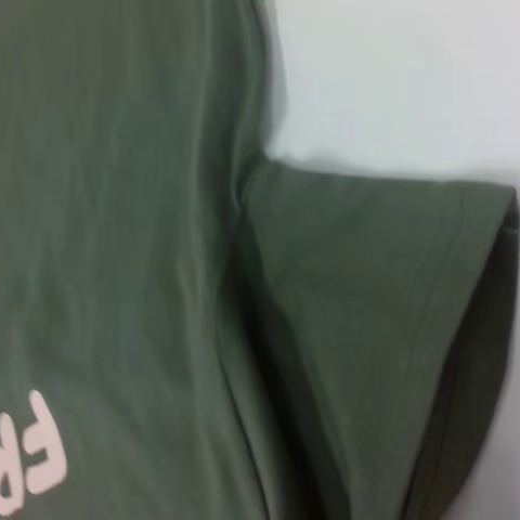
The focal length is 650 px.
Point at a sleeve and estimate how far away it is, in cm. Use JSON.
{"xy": [384, 281], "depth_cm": 21.6}
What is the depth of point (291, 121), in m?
0.25
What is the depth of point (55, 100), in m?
0.35
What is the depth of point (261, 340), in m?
0.24
